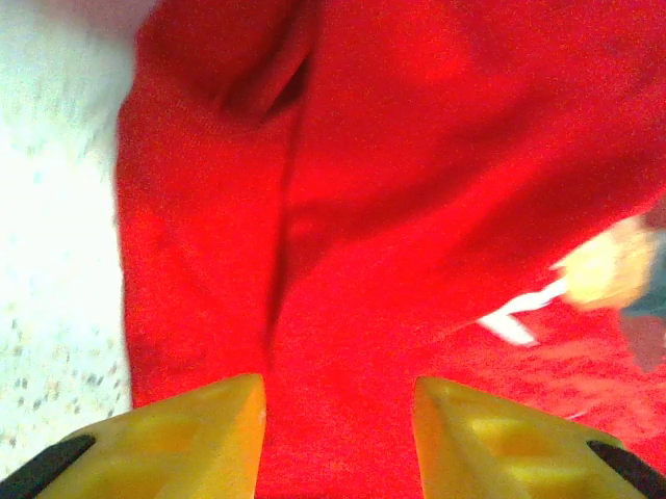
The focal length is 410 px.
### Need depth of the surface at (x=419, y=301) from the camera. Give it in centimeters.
17.9 cm.

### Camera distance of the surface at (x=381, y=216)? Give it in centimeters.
16.2 cm.

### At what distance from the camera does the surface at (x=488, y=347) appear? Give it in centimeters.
21.4 cm.

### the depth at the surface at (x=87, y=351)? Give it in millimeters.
154 mm.

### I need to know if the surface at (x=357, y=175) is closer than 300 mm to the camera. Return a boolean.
True

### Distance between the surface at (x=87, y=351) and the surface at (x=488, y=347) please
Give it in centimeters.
18.7 cm.

